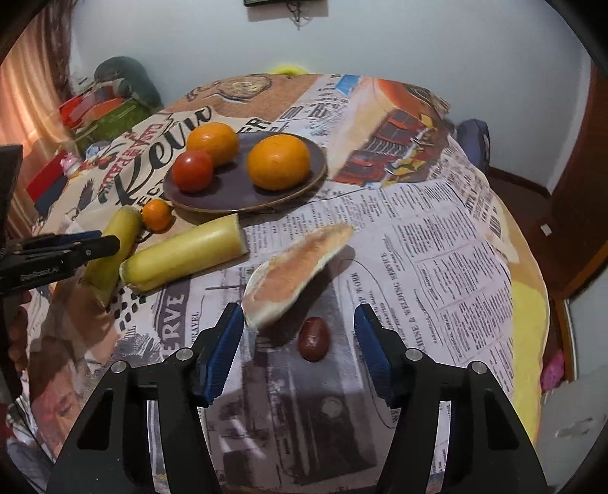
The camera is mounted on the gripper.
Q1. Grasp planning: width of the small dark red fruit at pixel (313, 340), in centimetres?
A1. About 2.0 cm.

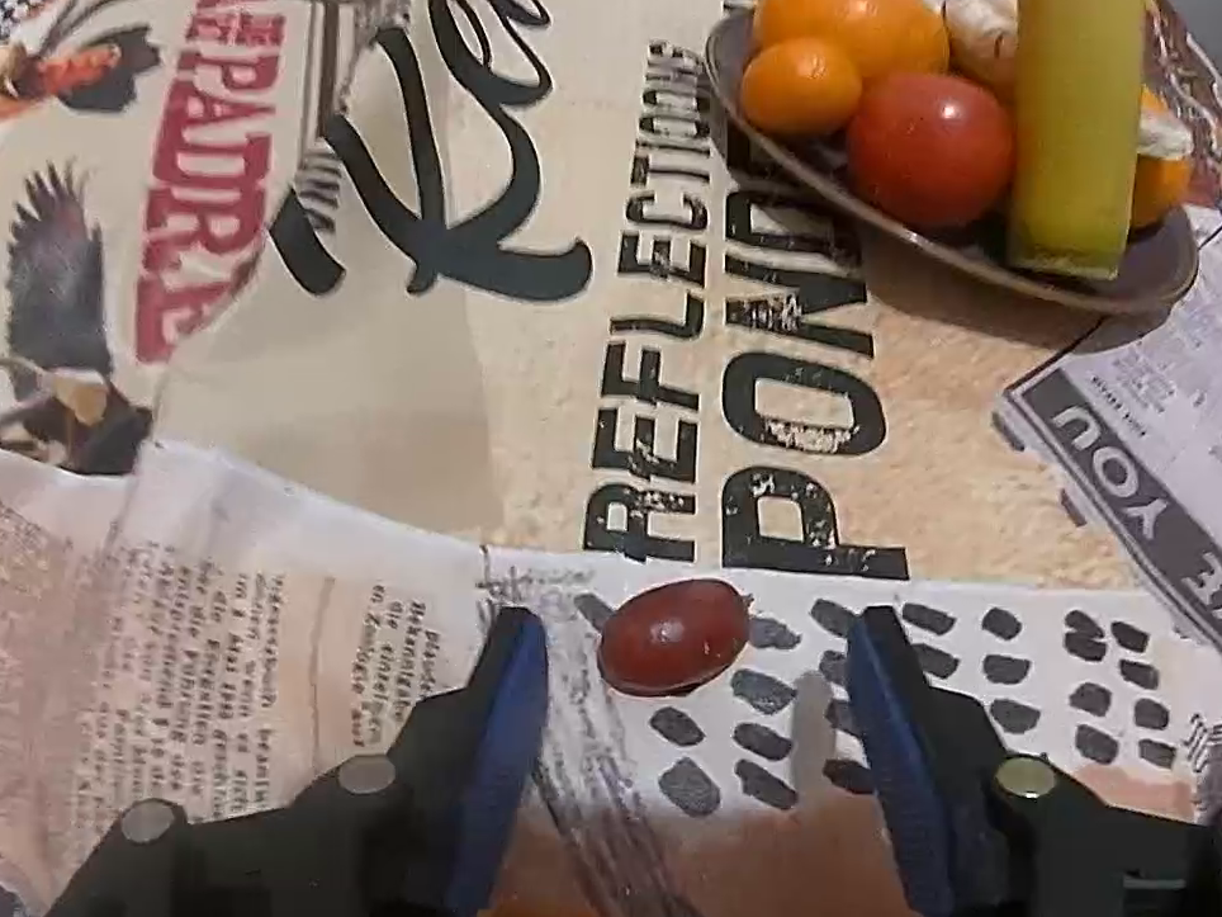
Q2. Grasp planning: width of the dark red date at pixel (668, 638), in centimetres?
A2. About 2.0 cm.

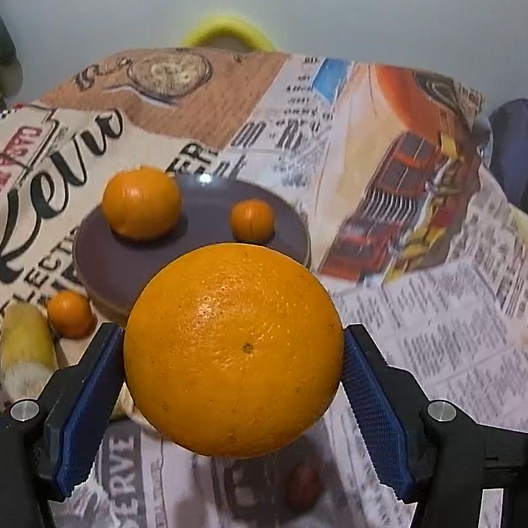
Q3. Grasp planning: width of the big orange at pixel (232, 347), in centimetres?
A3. About 6.0 cm.

